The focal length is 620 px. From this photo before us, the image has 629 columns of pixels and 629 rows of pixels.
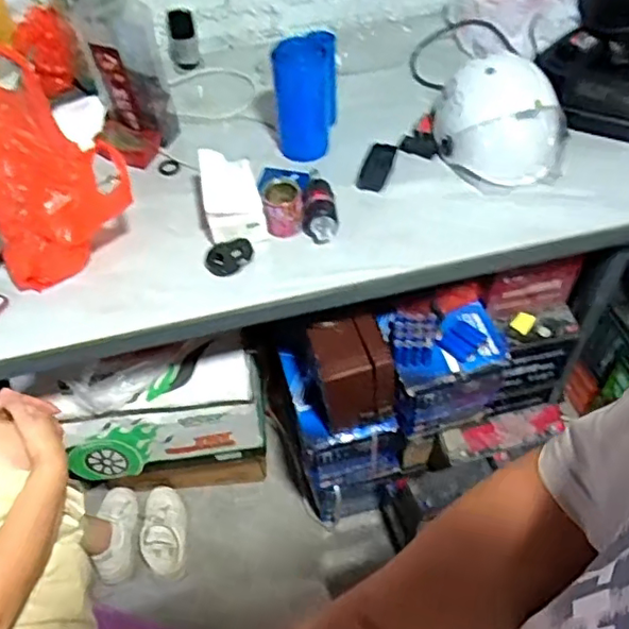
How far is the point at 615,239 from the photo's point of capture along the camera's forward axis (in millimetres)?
1118

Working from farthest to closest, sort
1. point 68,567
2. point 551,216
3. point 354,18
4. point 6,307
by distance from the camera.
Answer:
point 354,18 → point 551,216 → point 6,307 → point 68,567

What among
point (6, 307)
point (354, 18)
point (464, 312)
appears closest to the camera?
point (6, 307)

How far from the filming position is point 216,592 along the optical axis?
1.399 m

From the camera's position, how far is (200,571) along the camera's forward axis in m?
1.420

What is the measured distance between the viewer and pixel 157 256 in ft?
3.595

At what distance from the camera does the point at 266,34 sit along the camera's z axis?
1511 mm

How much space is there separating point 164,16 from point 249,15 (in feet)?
0.601

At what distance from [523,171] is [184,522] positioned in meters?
1.062

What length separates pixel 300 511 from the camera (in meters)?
1.532

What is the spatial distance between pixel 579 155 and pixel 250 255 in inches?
25.84

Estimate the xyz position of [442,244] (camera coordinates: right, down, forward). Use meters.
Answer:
(0.212, -0.107, 1.058)

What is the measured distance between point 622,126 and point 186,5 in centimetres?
90.5

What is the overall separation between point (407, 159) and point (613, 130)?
403mm

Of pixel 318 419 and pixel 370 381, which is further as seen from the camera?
pixel 318 419

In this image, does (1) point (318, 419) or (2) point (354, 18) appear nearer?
(1) point (318, 419)

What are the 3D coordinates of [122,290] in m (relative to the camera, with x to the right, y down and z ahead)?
(-0.309, -0.030, 1.036)

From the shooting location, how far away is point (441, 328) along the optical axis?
121.1 centimetres

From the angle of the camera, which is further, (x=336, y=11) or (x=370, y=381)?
(x=336, y=11)

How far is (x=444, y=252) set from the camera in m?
1.047

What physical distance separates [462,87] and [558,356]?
1.816ft

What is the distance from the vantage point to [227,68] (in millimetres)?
1426

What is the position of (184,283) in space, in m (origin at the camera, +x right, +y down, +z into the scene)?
(-0.211, -0.043, 1.042)
